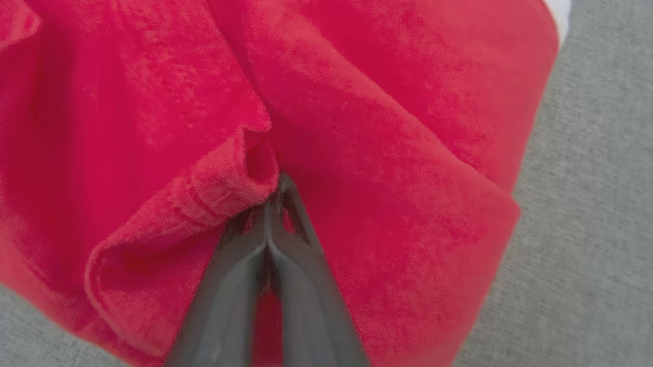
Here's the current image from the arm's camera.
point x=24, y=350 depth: 4.5 in.
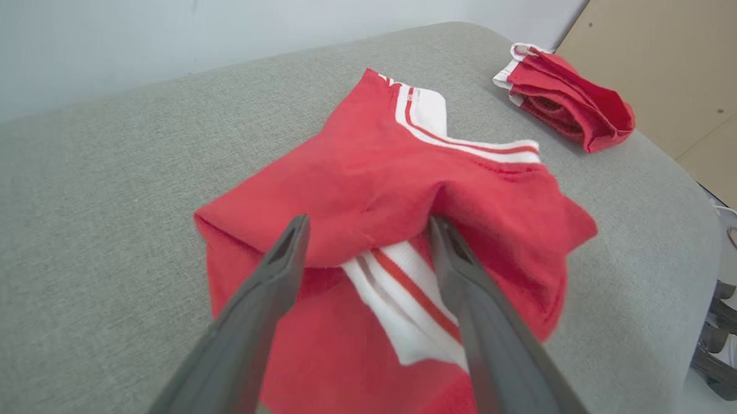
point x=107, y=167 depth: 7.4 in.
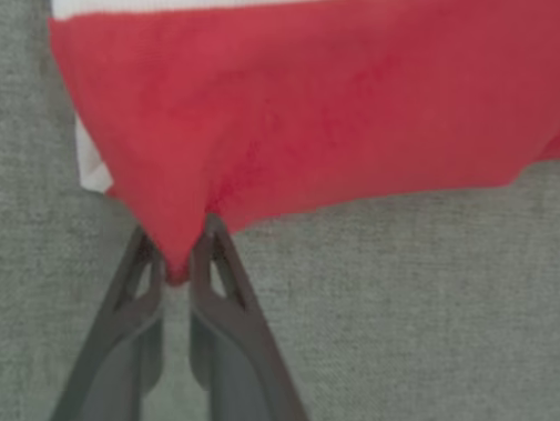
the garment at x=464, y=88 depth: 4.6 in.
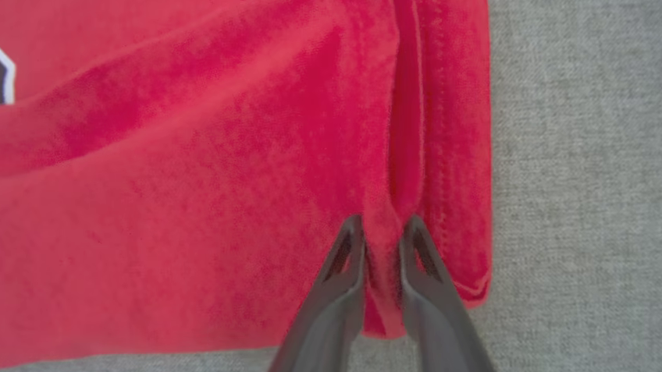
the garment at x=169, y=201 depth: 4.4 in.
